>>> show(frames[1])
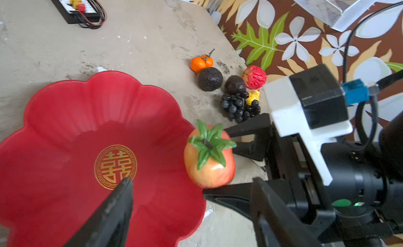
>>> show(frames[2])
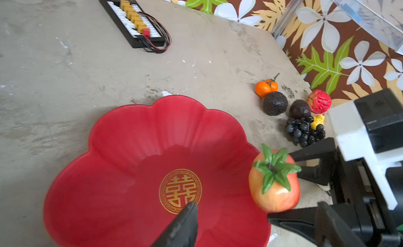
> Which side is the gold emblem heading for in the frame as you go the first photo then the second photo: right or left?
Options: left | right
right
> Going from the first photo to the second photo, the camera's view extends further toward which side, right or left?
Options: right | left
left
